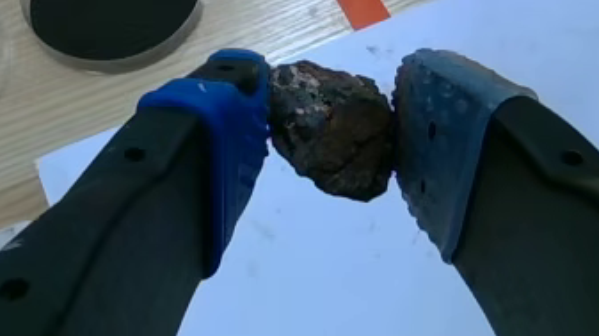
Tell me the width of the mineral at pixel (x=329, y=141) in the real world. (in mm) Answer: 25 millimetres
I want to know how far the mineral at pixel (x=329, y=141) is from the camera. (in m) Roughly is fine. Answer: 0.14 metres
